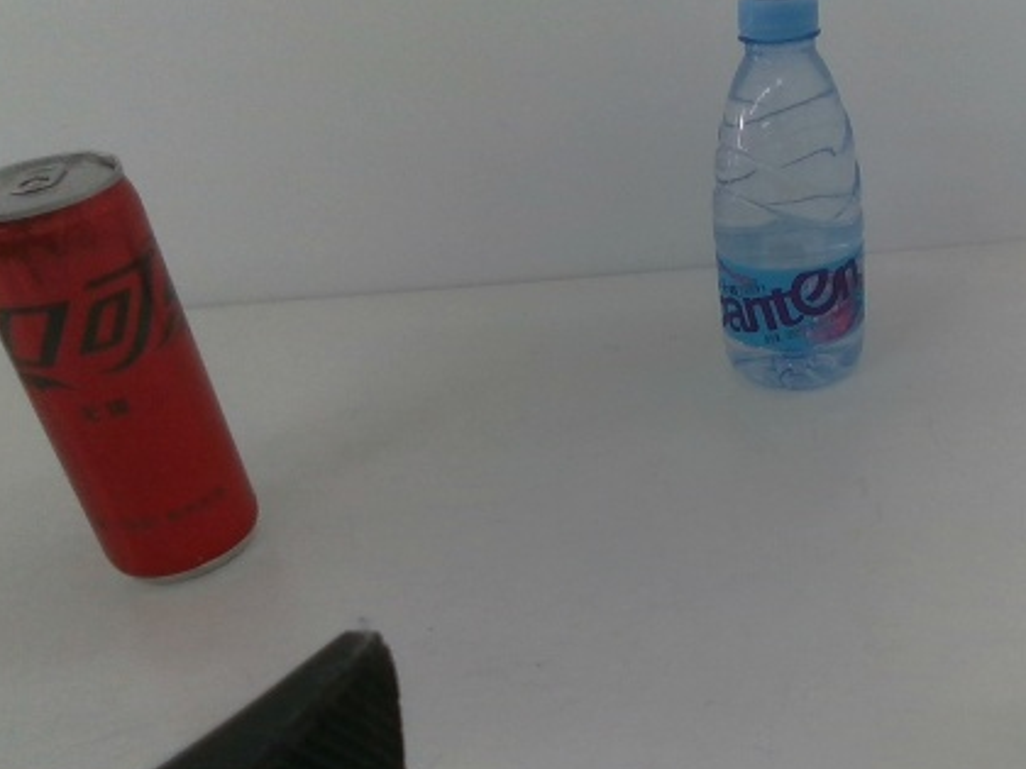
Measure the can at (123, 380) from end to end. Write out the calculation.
Physical size ~ 15.4 cm
Endpoints: (19, 164), (213, 566)
Apparent size = sqrt((213 - 19)**2 + (566 - 164)**2) = 446 px
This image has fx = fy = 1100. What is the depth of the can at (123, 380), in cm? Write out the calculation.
Depth = focal length * physical size / apparent size = 1100 * 15.4 / 446 = 38.0 cm
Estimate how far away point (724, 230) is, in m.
0.471
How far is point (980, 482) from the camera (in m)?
0.426
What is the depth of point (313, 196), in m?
0.615
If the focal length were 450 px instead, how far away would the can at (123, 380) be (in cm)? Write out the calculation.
Depth = focal length * physical size / apparent size = 450 * 15.4 / 446 = 15.5 cm
